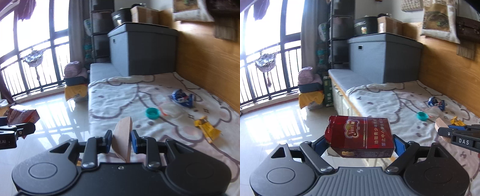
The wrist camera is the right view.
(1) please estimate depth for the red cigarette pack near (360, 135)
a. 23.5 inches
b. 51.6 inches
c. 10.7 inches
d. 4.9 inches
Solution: d.
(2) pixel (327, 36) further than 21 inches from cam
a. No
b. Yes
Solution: b.
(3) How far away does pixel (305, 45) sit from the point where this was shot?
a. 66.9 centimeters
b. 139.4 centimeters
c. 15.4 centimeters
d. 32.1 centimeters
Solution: b.
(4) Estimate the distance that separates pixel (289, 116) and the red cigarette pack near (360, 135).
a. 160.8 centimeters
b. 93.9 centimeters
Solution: a.
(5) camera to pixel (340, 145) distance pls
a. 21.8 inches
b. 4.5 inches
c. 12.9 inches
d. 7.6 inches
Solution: b.
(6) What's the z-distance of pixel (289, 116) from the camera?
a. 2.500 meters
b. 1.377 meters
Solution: b.
